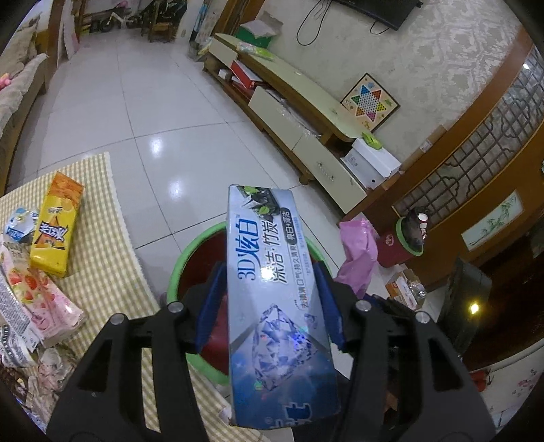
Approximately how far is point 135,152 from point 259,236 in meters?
1.00

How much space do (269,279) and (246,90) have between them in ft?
4.79

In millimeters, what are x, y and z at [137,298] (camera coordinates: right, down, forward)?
(-164, 105, 203)

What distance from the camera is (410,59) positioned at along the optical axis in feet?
2.51

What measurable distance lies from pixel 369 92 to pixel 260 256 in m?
1.35

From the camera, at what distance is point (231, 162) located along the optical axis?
3.456ft

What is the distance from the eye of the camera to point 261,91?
1.16 m

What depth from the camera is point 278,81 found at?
3.442ft

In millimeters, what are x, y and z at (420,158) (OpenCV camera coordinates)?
(842, -308, 931)

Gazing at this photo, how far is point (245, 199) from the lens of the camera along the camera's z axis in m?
0.15

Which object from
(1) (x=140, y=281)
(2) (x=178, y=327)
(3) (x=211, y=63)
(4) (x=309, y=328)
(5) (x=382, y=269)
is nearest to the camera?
(2) (x=178, y=327)

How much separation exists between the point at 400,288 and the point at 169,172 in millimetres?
1355

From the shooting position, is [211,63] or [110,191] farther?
[211,63]

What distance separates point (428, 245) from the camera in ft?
3.33

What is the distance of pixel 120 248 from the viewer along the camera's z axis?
0.22 m

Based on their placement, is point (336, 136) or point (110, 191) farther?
point (336, 136)

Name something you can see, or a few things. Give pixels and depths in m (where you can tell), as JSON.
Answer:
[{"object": "yellow carton", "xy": [56, 228]}, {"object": "checked cloth", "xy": [102, 218], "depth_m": 0.229}, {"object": "small red pot", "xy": [405, 245], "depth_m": 0.929}, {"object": "pink strawberry packet", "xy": [44, 299]}, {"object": "blue-and-silver toothpaste box", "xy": [272, 289], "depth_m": 0.104}, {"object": "low TV cabinet", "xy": [306, 112], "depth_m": 1.024}]

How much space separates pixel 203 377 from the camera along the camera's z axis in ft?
0.60
